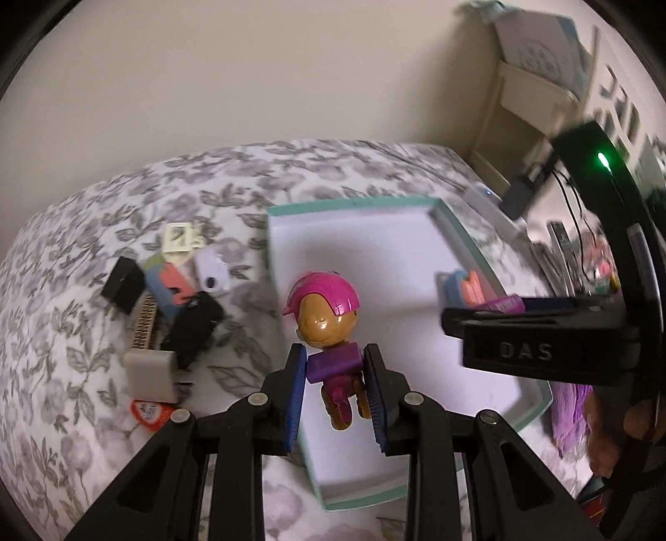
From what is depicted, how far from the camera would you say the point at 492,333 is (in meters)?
0.09

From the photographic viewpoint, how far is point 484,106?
1.424 ft

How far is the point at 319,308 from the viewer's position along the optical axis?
0.379 ft

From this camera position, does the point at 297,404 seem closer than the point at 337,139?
Yes

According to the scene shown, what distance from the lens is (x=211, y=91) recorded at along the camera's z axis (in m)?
0.34

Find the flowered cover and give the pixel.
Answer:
(83, 232)

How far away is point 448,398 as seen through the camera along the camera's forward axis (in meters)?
0.19

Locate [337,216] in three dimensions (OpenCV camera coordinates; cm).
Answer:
(0.7, -8.5, 30.2)

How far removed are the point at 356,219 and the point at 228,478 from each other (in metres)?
0.30

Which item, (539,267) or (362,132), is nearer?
(539,267)

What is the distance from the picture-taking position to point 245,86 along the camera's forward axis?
350mm

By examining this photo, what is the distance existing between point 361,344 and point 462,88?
1.991 feet

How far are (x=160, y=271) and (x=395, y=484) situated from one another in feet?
0.94

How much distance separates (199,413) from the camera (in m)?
0.17

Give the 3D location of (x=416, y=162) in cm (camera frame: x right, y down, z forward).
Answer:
(16.3, -23.7, 43.1)

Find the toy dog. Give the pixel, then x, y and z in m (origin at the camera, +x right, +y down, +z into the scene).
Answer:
(330,328), at (-0.001, 0.019, 0.115)

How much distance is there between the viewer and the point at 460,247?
289 mm

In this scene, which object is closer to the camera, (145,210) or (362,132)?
(145,210)

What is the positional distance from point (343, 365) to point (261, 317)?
137 millimetres
